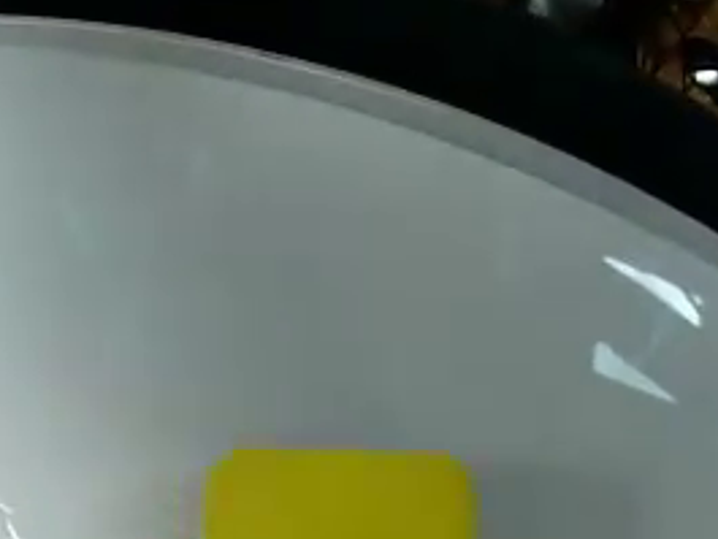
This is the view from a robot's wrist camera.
Query: Of pixel (250, 223) and pixel (491, 1), which has the smaller depth?
Result: pixel (250, 223)
Query: Which of pixel (14, 515) and pixel (589, 399) is at the front, depth-wise?
Result: pixel (14, 515)
Query: Compute the depth of pixel (201, 101) in camera coordinates.
Result: 0.175 meters
Query: I need to know: is pixel (369, 383) nearer the camera than pixel (66, 98) is?
Result: yep
Query: How far is pixel (589, 399) to pixel (66, 98)?
Result: 0.192 meters
